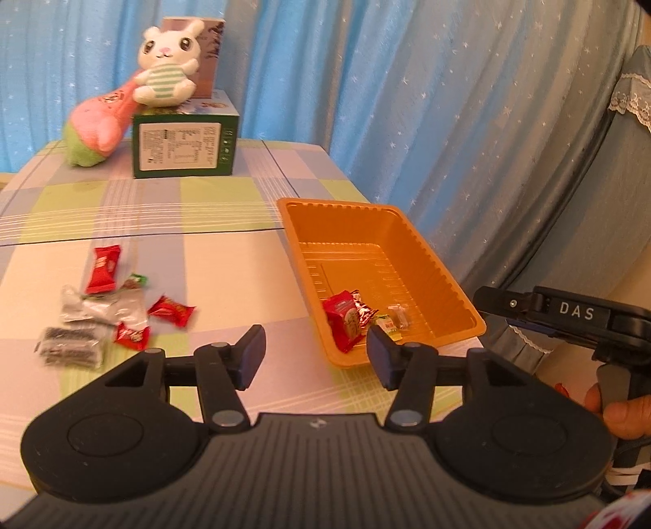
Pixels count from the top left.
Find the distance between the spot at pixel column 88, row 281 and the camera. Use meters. 0.311 m
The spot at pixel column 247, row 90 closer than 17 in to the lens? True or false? false
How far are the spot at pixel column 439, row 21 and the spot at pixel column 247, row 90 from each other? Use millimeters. 594 mm
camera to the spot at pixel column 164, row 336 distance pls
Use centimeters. 29.7 cm
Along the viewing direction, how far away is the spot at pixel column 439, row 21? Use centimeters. 62.3 cm
